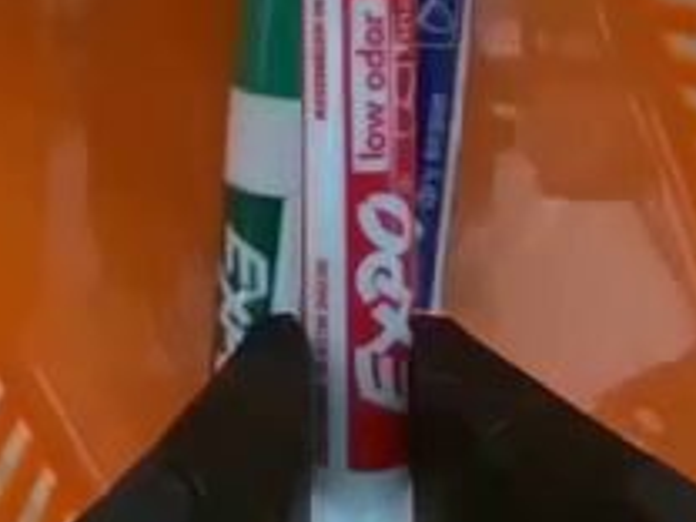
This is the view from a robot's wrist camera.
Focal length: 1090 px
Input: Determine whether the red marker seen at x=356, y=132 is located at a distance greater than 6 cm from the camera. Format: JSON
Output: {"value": true}
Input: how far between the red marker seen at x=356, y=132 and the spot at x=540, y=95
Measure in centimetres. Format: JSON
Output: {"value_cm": 5.0}
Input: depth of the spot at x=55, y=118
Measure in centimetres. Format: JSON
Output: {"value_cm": 13.0}
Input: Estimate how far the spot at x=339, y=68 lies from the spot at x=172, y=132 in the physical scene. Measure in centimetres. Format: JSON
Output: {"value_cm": 4.6}
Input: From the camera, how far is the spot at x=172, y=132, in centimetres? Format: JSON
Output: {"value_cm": 13.3}
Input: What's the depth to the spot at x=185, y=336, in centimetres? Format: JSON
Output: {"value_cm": 14.3}
